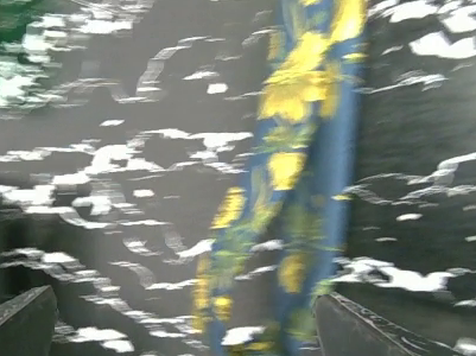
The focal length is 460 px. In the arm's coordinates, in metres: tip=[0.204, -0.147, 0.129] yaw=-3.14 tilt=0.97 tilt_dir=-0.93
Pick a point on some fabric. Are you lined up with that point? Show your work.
Fabric: pixel (294, 180)
Going straight down, the gripper lands at: (335, 257)
Error right in the image ≈ -0.024 m
Error up in the image ≈ 0.039 m
Image right, in the arm's axes = (cos(yaw), sin(yaw)) = (cos(-3.14), sin(-3.14)) = (-1.000, -0.002)
Image up, in the arm's axes = (-sin(yaw), cos(yaw)) = (0.002, -1.000)
Move = error right × image right + error up × image up = -0.024 × (-1.000, -0.002) + 0.039 × (0.002, -1.000) = (0.024, -0.039) m
Target = tip + move = (0.204, -0.147) + (0.024, -0.039) = (0.228, -0.186) m
Length of the move = √(0.024² + (-0.039)²) = 0.046 m
Lined up (within 0.02 m)? 0.046 ≥ 0.02, so no
